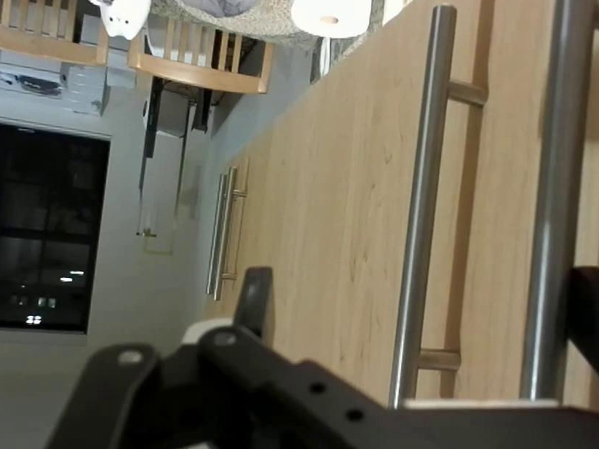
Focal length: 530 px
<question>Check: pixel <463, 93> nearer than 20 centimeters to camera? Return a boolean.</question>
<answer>false</answer>
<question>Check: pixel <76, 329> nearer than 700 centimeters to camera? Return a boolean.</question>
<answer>true</answer>
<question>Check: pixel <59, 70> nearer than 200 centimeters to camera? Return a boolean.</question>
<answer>false</answer>
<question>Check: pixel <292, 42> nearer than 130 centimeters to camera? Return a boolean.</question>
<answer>false</answer>
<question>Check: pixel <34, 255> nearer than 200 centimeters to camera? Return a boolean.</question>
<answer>false</answer>
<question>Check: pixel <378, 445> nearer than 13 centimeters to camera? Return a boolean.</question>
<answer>true</answer>
